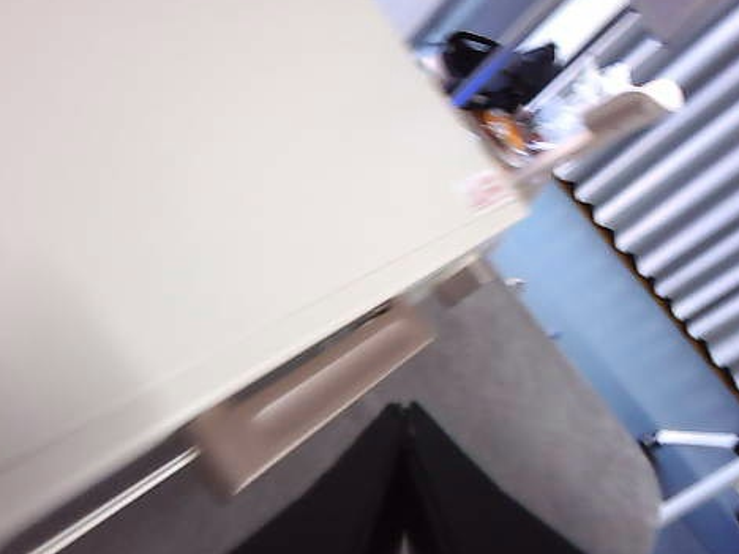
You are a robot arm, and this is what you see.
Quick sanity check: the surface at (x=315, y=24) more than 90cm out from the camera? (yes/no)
No.
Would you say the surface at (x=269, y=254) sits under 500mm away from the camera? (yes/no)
Yes.
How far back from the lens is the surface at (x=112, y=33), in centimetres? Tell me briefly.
From the viewpoint of this photo, the surface at (x=112, y=33) is 28.5cm away.
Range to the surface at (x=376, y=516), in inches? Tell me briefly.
From where the picture was taken, the surface at (x=376, y=516) is about 3.6in away.
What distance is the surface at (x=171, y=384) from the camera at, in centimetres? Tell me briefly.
The depth of the surface at (x=171, y=384) is 21.5cm.
